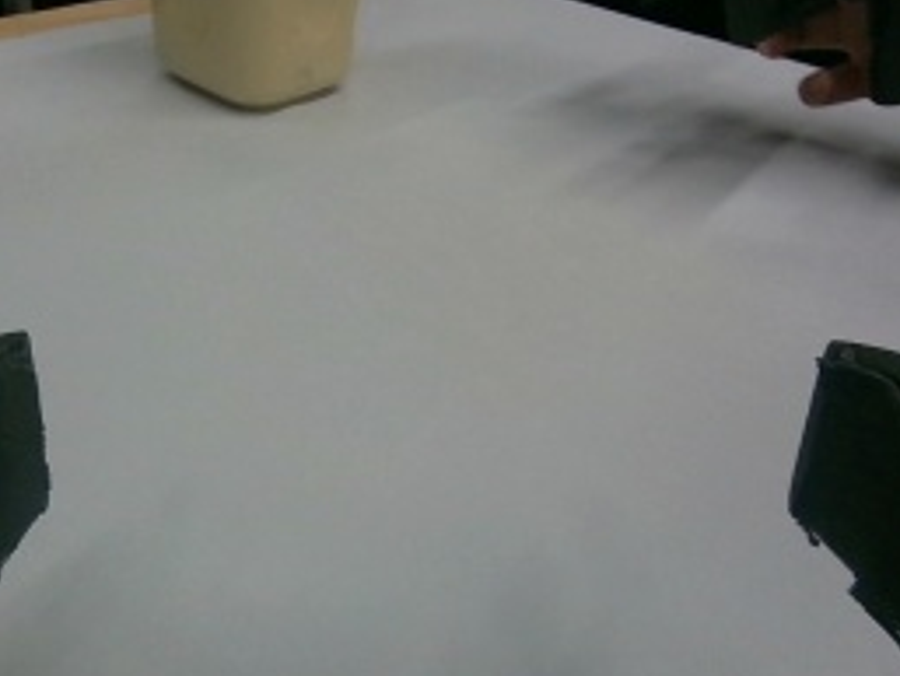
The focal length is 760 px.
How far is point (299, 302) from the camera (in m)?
0.255
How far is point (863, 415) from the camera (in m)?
0.078
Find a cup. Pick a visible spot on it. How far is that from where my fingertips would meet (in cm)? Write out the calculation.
Where the fingertips would meet: at (411, 387), depth ≈ 11.4 cm
Cup: at (257, 5), depth ≈ 33.8 cm
Forward = object depth - fingertip depth = 33.8 - 11.4 = 22.4 cm
Right of the fingertips ≈ -5.0 cm
Down from the fingertips ≈ -15.5 cm
Total distance = √(forward² + right² + down²) = √(22.4² + (-5.0)² + (-15.5)²) = 27.7 cm
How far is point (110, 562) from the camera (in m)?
0.171
